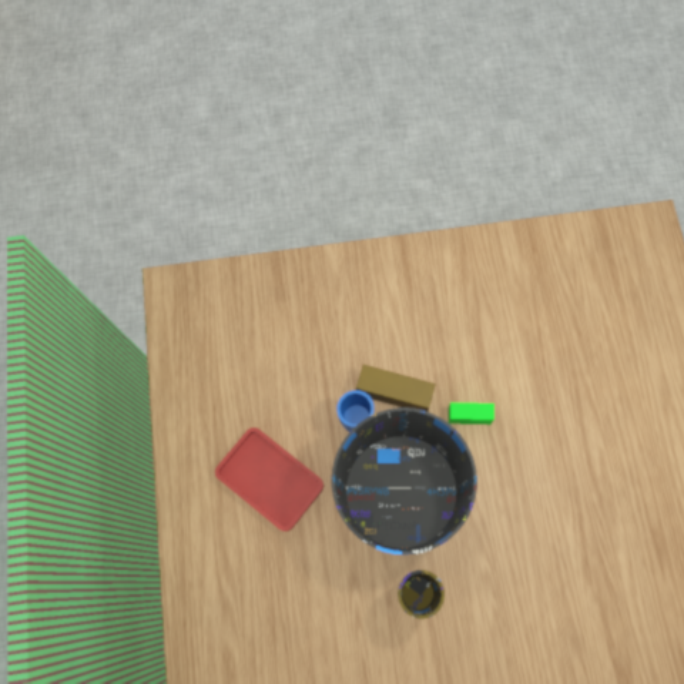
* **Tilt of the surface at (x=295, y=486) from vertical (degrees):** 90
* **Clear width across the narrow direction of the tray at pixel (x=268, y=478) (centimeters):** 6.8
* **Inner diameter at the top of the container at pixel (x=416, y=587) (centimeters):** 4.4
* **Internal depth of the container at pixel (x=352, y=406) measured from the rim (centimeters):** 5.7
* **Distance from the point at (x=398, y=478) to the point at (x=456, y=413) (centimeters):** 10.8
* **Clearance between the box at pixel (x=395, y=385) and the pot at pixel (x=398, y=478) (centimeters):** 2.8
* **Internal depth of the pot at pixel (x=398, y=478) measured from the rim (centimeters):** 11.6
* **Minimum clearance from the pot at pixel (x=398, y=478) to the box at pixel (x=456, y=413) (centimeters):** 2.9
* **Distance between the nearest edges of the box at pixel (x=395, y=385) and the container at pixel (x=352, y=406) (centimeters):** 0.8
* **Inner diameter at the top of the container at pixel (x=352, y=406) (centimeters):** 3.7
